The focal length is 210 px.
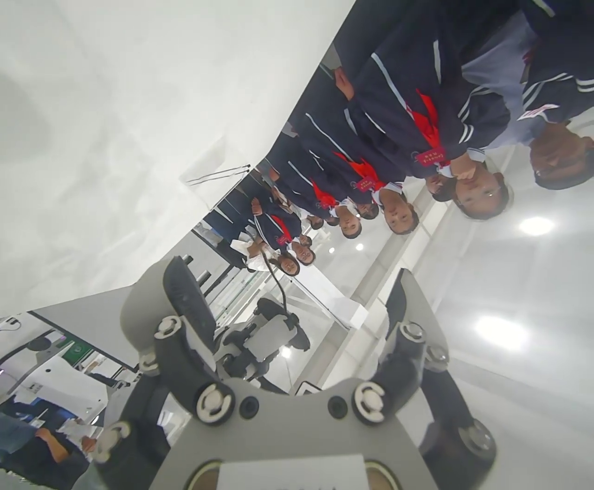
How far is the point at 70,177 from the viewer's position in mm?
152

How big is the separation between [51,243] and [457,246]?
169.71 inches

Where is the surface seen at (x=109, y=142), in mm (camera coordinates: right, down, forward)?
(-134, -77, 155)

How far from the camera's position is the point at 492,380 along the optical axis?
7.886ft

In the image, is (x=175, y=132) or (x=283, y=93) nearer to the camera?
(x=175, y=132)

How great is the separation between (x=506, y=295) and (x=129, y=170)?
13.057 ft

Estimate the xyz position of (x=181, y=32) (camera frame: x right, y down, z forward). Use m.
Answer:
(-0.065, -0.130, 0.127)

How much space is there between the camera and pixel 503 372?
7.832ft

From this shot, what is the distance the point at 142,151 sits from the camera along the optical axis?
7.60 inches

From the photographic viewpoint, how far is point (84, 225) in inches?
8.28

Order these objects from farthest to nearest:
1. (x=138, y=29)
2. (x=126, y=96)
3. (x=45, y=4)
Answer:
1. (x=126, y=96)
2. (x=138, y=29)
3. (x=45, y=4)

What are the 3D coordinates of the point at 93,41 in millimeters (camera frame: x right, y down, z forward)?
(-90, -94, 95)

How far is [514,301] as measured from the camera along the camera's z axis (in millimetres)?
2621

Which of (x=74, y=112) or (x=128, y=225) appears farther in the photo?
(x=128, y=225)

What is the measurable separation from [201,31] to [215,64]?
0.139 ft

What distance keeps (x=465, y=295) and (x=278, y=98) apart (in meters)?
3.765

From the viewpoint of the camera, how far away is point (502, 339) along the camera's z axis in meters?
2.522

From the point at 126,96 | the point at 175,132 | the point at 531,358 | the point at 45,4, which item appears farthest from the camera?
the point at 531,358

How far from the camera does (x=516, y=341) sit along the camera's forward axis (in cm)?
244.7

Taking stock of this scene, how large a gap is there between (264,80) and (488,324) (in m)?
3.763

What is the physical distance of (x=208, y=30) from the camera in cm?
14.1

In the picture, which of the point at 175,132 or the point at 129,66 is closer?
the point at 129,66

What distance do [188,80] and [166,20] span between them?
0.190ft
